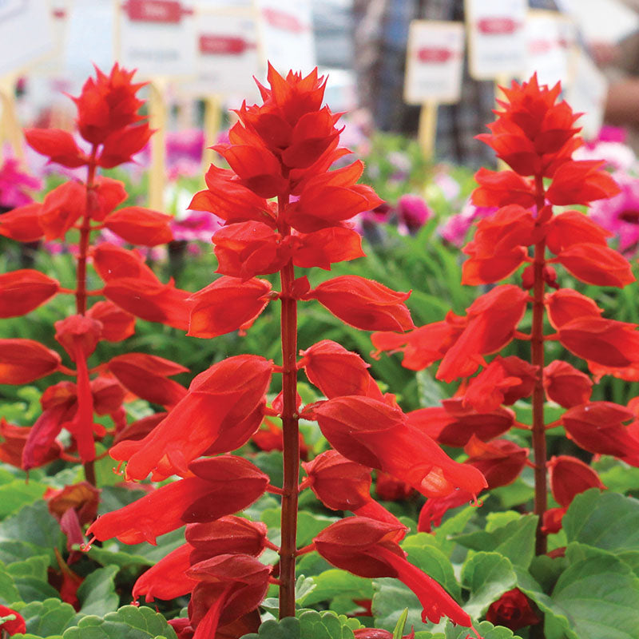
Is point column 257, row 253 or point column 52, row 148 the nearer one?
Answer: point column 257, row 253
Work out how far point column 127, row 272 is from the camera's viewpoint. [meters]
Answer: 0.391 meters
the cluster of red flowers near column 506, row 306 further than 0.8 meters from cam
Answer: no
